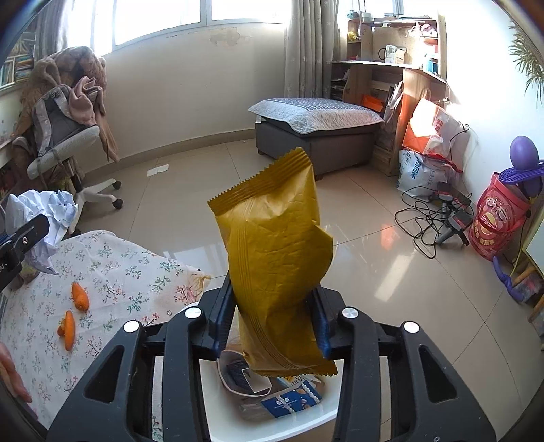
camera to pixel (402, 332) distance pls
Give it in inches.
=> Roughly 2.4 inches.
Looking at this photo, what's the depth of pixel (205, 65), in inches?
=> It's 48.1 inches away.
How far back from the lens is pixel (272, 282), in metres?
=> The depth is 0.086 metres.
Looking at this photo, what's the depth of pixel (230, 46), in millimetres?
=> Roughly 1173 millimetres.
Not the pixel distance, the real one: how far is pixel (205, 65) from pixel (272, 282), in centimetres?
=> Best guess: 175.1 centimetres.
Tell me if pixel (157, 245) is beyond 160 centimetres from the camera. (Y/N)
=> N
